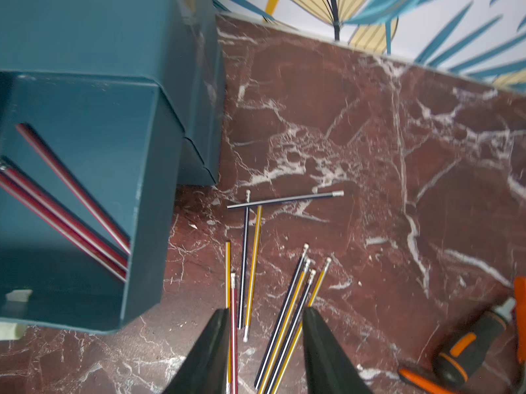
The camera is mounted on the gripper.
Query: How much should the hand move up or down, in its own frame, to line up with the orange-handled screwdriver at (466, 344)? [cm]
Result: 20.2 cm down.
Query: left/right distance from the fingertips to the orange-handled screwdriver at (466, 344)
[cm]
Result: 25.9 cm right.
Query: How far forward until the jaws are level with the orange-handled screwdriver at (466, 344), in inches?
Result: 4.5 in.
